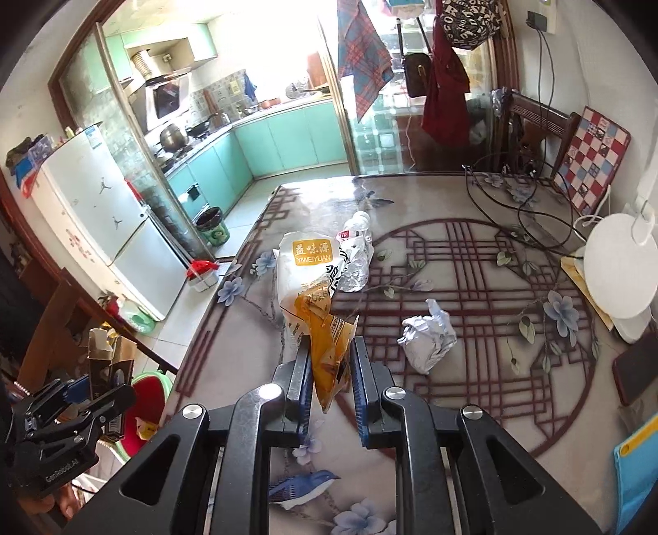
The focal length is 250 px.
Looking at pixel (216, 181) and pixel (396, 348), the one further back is pixel (216, 181).
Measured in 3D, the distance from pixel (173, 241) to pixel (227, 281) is 124.3cm.
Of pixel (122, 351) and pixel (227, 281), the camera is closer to pixel (122, 351).
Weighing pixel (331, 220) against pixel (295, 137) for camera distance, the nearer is pixel (331, 220).
